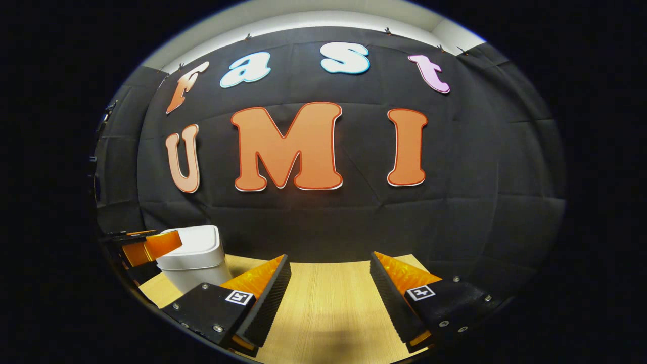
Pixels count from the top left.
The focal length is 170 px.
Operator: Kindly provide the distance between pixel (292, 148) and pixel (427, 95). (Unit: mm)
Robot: 546 mm
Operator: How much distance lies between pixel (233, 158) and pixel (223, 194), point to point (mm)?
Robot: 166 mm
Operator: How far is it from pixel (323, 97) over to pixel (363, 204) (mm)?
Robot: 412 mm
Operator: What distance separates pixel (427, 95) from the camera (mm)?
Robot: 417 mm
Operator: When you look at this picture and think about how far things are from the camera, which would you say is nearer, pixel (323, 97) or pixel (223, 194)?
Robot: pixel (323, 97)
